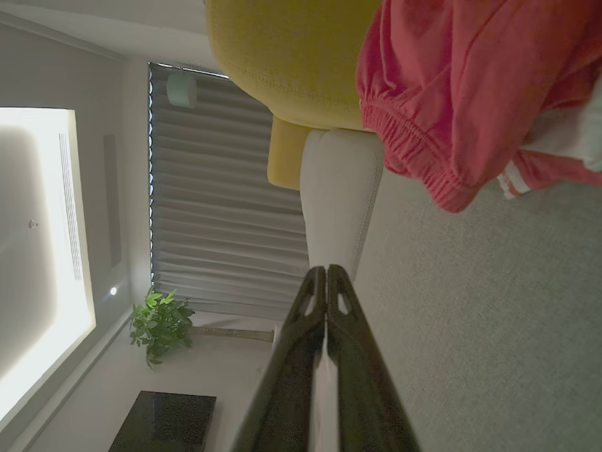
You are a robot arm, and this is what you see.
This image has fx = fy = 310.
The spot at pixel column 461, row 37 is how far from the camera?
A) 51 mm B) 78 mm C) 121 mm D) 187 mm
C
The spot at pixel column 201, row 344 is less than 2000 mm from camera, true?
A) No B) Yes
A
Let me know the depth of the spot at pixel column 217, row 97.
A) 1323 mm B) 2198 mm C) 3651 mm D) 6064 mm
C
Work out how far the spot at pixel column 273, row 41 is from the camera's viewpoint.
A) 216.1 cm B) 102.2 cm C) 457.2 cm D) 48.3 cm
D
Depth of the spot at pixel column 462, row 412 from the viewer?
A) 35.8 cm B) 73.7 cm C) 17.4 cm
C
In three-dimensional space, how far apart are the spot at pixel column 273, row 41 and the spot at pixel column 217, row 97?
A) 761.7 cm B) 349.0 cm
B
